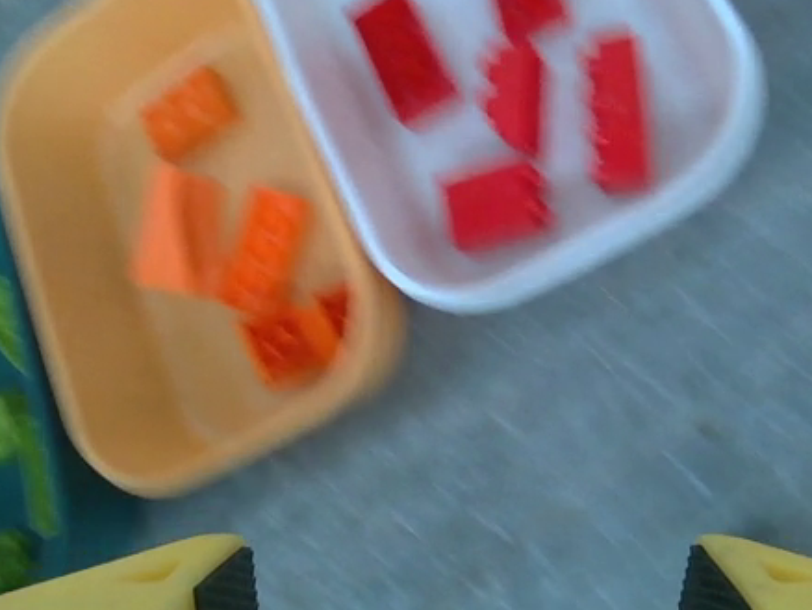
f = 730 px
<question>Direction check: does moving the red lego at (414, 78) to the orange brick at (195, 108) mean going left or right in the image?
1) left
2) right</question>
<answer>1)</answer>
<question>Across the image, toward the red lego at (414, 78), which way does the orange tub at (164, 399) need to go? Left or right?
1) left
2) right</question>
<answer>2)</answer>
<question>Do you think the orange brick at (195, 108) is too wide for the gripper fingers if they open to 7 centimeters?
1) No
2) Yes</question>
<answer>1)</answer>
<question>Tell me whether the orange tub at (164, 399) needs to go down or up in the image to reach the orange brick at (195, 108).
1) up
2) down</question>
<answer>1)</answer>
